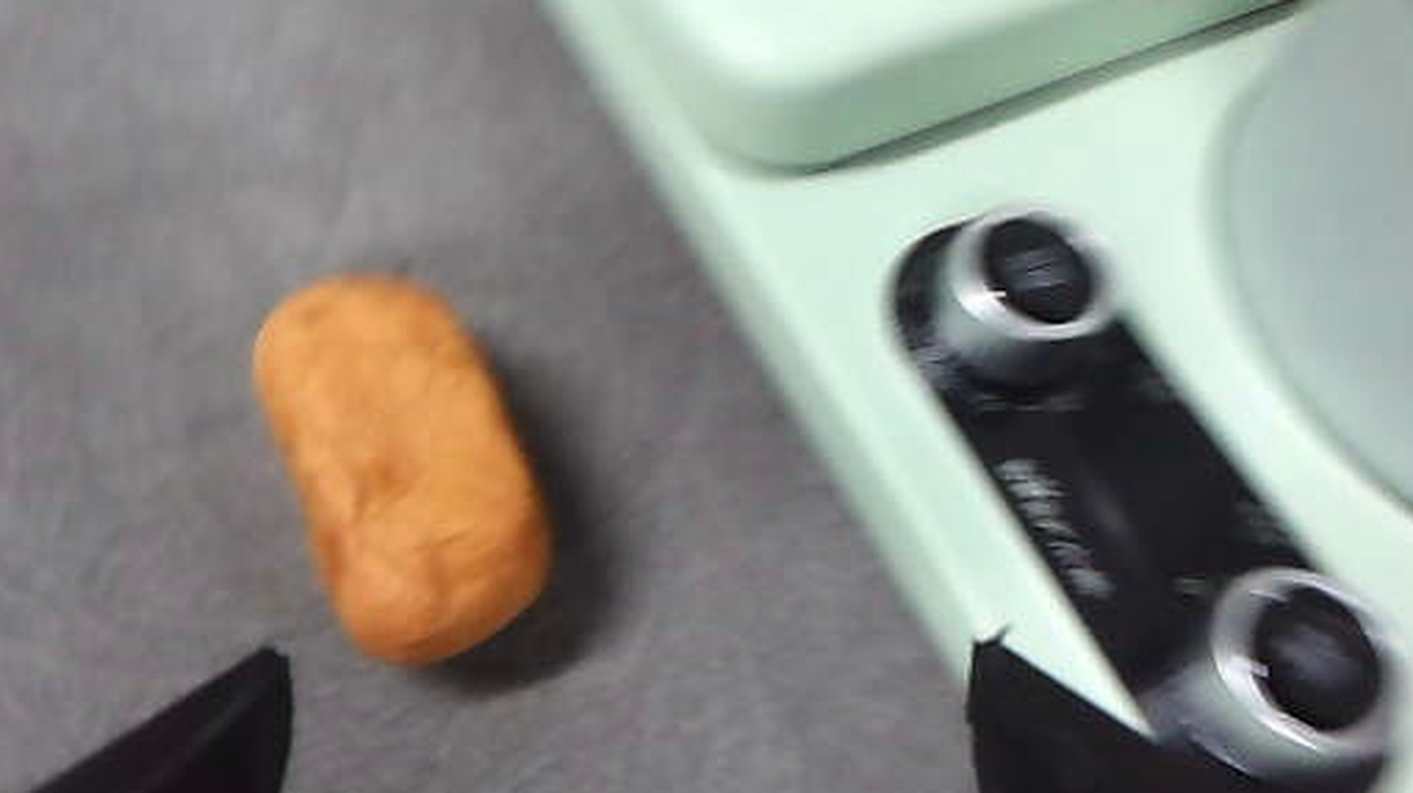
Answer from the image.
[request] the potato seen at [380, 403], width
Give it in mm. Use a full sentence.
[reply] To grasp the potato seen at [380, 403], the gripper must open about 45 mm.
[request] At what distance from the camera does the potato seen at [380, 403] appear, in mm? Use a full sentence.
[reply] By my estimate, the potato seen at [380, 403] is 263 mm from the camera.
